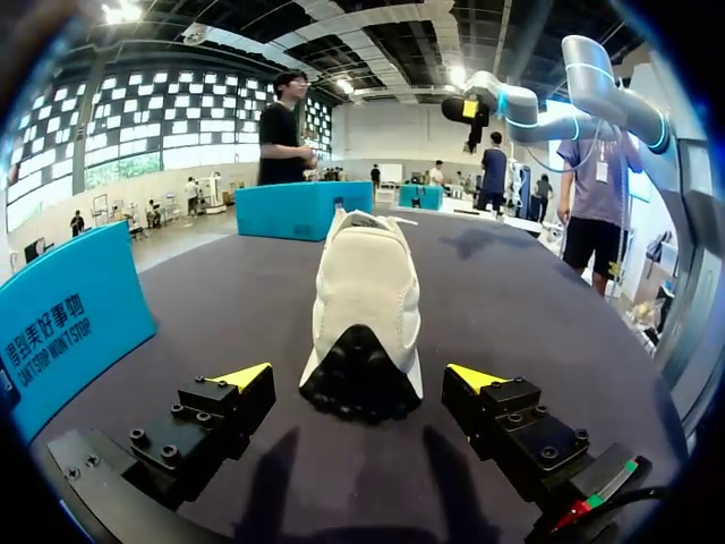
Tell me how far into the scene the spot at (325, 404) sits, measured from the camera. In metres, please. 0.15 m
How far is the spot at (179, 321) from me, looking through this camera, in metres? 0.23 m
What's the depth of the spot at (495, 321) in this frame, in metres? 0.25 m
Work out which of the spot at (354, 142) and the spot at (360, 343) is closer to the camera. the spot at (360, 343)
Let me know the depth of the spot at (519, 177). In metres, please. 2.96 m
